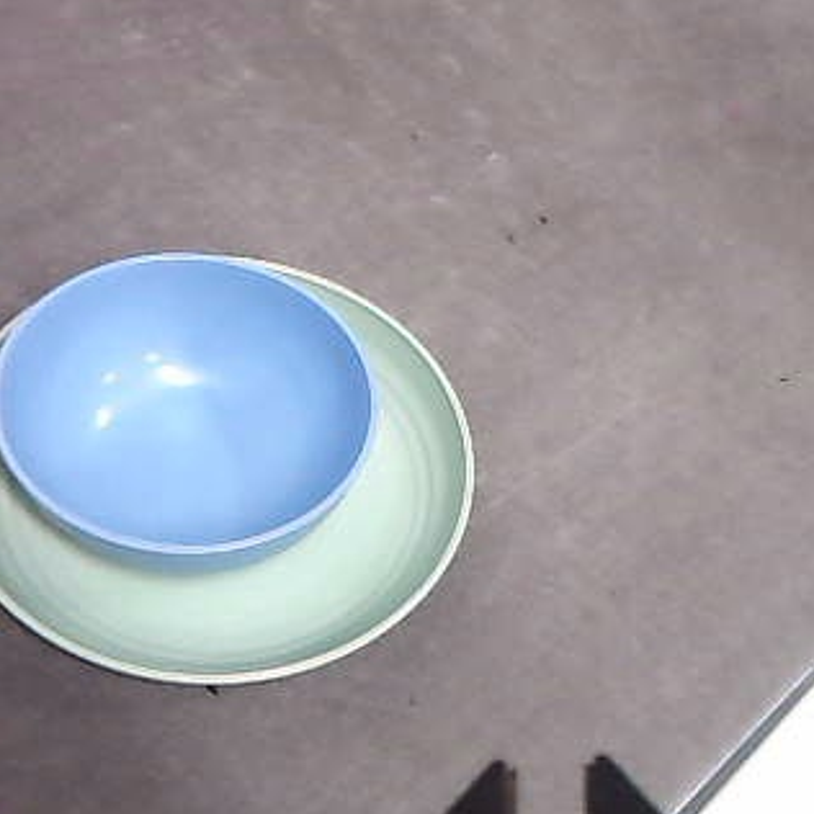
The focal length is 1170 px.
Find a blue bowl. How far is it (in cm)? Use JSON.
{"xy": [181, 403], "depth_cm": 48.9}
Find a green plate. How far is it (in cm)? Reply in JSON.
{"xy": [289, 614], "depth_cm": 45.6}
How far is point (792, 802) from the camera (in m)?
0.470
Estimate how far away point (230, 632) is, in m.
0.447
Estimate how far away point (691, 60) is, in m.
0.709
